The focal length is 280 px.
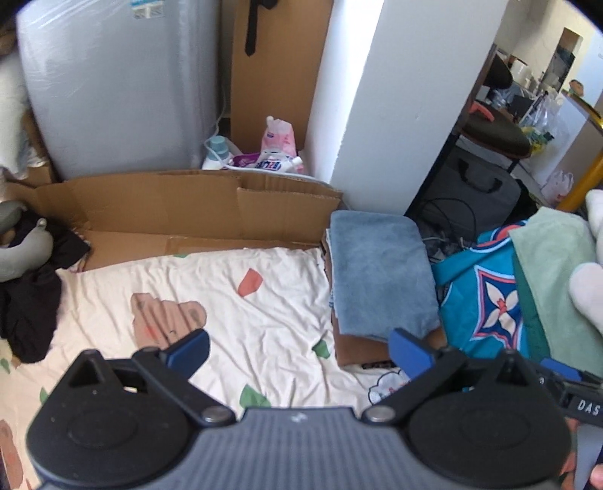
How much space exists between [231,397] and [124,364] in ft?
1.64

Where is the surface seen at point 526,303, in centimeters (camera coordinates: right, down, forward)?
(47.9, 8.5, 44.3)

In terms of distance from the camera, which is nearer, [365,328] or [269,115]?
[365,328]

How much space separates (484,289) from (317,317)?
1.320ft

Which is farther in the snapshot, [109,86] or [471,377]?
[109,86]

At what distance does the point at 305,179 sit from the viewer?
607 millimetres

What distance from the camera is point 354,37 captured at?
0.41 m

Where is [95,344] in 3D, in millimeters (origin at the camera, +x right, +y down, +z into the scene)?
(-481, 190, 506)

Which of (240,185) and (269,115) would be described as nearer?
(240,185)

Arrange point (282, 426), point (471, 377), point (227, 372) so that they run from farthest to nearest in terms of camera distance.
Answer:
point (227, 372) → point (471, 377) → point (282, 426)

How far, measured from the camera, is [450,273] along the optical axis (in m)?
0.64

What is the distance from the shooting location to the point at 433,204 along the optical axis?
0.90m

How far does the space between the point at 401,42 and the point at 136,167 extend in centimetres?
65.7

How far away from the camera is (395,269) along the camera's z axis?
0.57 m

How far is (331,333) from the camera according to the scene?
0.61 meters

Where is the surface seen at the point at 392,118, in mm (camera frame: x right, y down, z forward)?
(184, -293, 485)

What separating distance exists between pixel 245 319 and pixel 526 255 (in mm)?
638

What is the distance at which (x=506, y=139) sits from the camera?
643mm

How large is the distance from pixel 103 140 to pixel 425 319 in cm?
85.6

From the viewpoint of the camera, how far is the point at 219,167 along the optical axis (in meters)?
0.62

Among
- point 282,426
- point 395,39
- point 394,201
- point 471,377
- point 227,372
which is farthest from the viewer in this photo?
point 394,201

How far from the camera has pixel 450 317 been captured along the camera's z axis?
628 mm

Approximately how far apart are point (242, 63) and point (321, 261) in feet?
2.00
